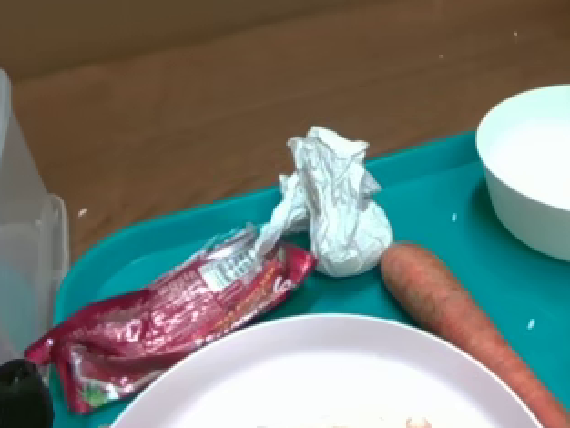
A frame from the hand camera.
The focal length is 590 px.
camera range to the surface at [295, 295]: 31 cm
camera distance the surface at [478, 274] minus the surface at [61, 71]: -29 cm
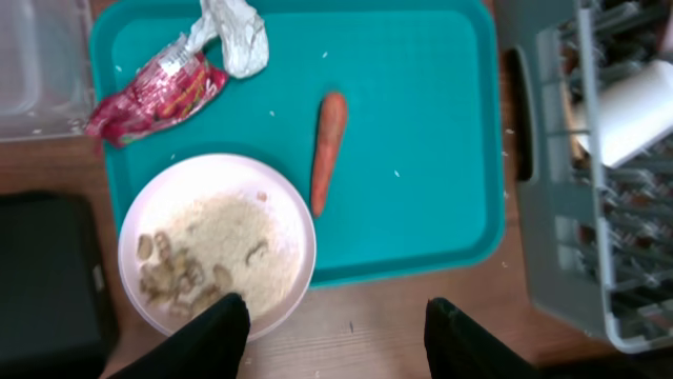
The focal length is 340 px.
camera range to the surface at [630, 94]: 31 cm
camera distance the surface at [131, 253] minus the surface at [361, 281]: -6 cm
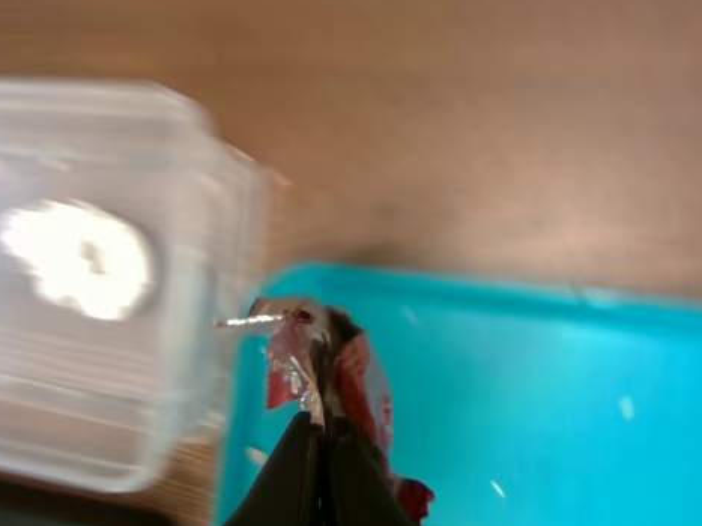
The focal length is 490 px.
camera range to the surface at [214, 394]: 31 cm
